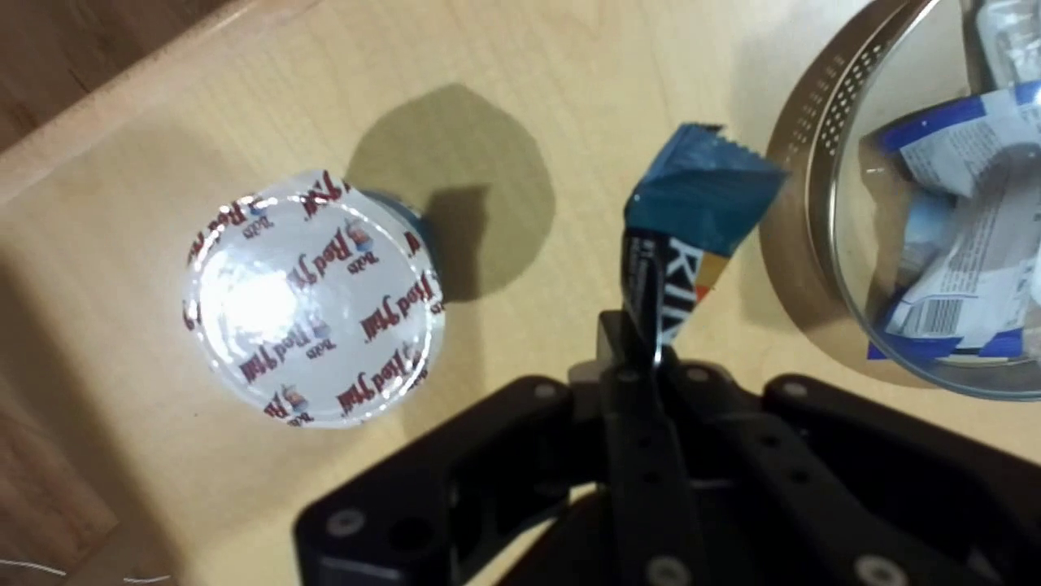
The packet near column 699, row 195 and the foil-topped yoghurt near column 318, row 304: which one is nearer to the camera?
The packet sits closer.

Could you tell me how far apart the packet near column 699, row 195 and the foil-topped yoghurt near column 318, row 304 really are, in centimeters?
Best guess: 14.5 cm.

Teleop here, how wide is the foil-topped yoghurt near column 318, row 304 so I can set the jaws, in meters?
roughly 0.095 m

